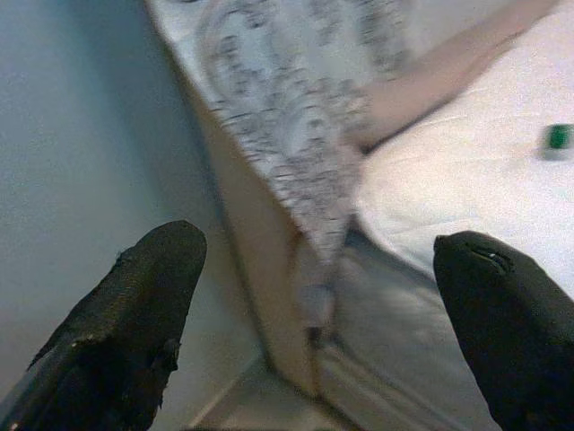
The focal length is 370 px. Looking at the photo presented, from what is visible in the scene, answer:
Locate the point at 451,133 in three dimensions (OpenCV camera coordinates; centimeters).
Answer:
(22.2, -11.5, 49.8)

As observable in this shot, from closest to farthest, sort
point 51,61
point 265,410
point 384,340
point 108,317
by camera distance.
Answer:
point 108,317, point 51,61, point 384,340, point 265,410

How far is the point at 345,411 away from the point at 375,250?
49.3 cm

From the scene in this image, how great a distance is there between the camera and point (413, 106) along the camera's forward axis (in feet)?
1.747

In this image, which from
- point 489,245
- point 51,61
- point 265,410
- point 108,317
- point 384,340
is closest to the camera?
point 108,317

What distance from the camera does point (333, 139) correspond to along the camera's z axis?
1.294 feet

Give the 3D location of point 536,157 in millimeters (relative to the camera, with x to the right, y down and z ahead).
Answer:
(297, -71, 435)

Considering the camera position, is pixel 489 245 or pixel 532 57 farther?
pixel 532 57

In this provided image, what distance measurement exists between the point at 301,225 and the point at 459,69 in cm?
43.4

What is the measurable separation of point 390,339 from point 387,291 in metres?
0.086

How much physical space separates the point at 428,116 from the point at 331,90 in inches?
7.32

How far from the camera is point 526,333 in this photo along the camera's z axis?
0.214 ft

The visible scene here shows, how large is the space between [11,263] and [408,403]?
57.3 centimetres

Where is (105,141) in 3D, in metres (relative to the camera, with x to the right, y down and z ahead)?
(-0.227, -0.093, 0.444)

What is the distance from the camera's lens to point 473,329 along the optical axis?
3.10 inches

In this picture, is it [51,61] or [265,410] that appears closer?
[51,61]

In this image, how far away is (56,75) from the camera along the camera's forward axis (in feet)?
1.266

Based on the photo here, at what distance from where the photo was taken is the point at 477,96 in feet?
1.870

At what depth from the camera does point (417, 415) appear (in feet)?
1.794

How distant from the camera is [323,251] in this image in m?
0.394

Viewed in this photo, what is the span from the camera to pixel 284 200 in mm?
348

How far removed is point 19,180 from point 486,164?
21.41 inches
